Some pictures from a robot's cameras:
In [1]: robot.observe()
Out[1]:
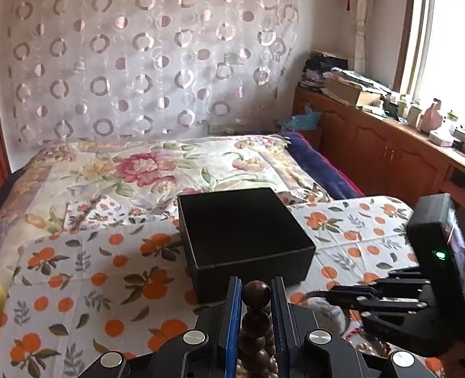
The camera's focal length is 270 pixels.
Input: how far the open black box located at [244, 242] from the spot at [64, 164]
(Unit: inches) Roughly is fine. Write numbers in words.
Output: Forty-two inches
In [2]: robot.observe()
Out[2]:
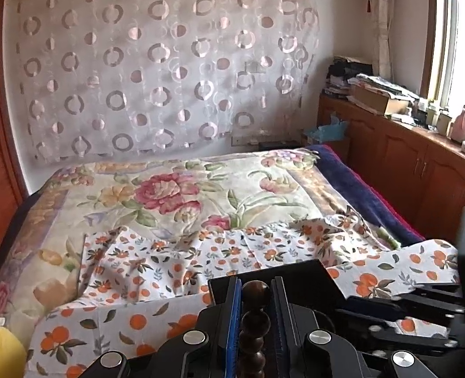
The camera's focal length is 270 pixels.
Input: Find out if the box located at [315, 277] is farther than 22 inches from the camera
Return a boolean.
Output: False
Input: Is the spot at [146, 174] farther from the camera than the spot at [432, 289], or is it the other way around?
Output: The spot at [146, 174]
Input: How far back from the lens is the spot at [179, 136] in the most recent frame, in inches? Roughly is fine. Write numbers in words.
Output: Seventy-nine inches
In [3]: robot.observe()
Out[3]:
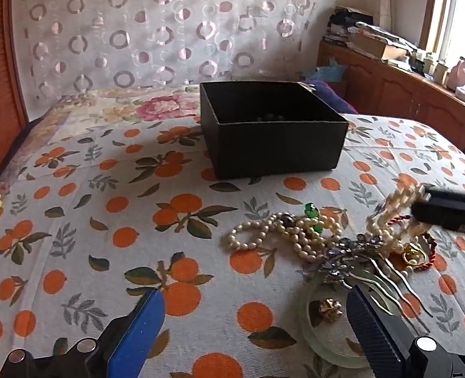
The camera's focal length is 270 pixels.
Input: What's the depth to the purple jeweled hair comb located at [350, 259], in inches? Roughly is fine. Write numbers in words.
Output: Six inches
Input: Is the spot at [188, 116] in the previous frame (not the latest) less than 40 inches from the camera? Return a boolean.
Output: False
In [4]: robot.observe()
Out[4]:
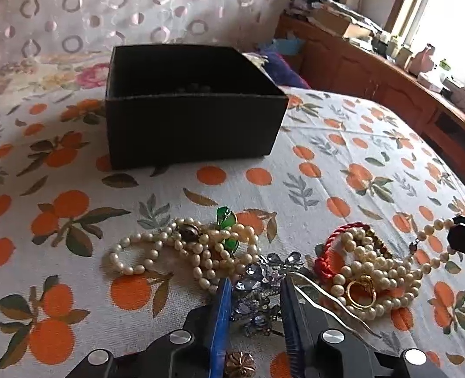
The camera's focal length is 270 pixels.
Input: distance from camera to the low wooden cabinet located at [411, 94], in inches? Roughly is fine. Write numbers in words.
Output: Forty-three inches
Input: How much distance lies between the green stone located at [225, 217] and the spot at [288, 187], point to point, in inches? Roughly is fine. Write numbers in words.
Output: Three inches
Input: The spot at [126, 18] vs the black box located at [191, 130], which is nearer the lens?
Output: The black box located at [191, 130]
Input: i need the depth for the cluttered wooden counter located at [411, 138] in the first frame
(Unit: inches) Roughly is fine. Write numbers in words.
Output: Forty-nine inches
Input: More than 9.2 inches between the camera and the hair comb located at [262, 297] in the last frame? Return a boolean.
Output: False
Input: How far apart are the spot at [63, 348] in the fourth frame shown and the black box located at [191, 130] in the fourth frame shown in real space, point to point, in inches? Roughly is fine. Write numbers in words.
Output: Six inches
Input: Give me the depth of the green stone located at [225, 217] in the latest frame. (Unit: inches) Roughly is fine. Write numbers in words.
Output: Six inches
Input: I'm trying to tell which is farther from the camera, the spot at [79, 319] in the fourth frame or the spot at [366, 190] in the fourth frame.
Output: The spot at [366, 190] in the fourth frame
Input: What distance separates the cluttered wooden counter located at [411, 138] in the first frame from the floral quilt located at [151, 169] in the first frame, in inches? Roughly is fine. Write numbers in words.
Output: Fifty-three inches
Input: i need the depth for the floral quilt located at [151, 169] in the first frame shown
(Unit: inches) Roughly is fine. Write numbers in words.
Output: Forty-four inches
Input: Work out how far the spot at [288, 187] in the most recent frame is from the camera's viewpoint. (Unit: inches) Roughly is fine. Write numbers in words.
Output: Eight inches
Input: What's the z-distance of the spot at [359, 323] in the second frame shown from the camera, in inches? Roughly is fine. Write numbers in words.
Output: Seven inches
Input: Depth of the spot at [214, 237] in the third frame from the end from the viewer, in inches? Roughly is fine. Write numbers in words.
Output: Thirty-two inches
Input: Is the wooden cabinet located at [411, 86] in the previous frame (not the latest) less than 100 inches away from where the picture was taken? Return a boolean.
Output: True
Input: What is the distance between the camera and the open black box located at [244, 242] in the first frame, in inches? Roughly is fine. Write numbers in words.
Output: Thirteen inches
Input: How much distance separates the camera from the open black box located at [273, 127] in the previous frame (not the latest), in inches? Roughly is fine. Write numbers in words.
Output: Nine inches
